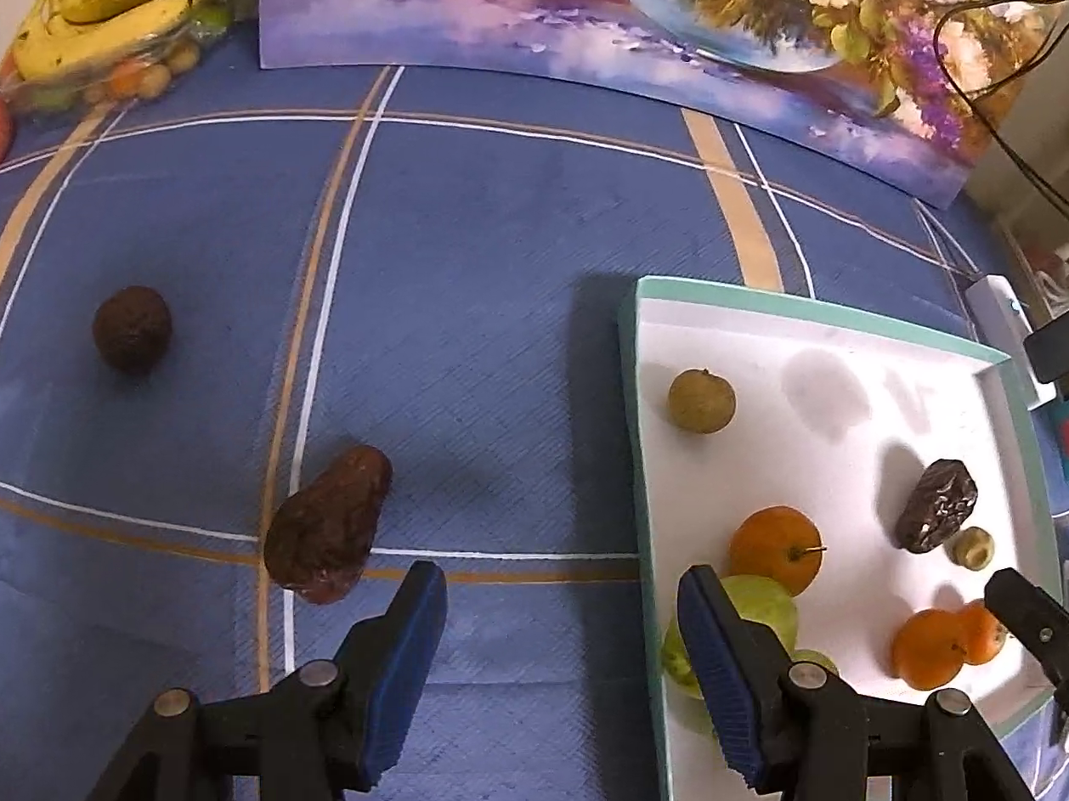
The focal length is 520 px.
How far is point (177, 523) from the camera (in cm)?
15.1
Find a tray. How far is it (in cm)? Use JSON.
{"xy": [847, 398], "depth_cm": 23.7}
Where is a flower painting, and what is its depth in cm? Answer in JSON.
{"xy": [753, 22], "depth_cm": 24.6}
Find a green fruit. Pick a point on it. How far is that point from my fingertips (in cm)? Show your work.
Where the fingertips would meet: pixel (554, 569), depth ≈ 13.1 cm
Green fruit: pixel (701, 402), depth ≈ 19.1 cm
Ahead = object depth - fingertip depth = 19.1 - 13.1 = 6.0 cm
Right of the fingertips ≈ 5.5 cm
Down from the fingertips ≈ -4.7 cm
Total distance = √(ahead² + right² + down²) = √(6.0² + 5.5² + (-4.7)²) = 9.4 cm
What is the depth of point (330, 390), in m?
0.18
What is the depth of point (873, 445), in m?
0.23
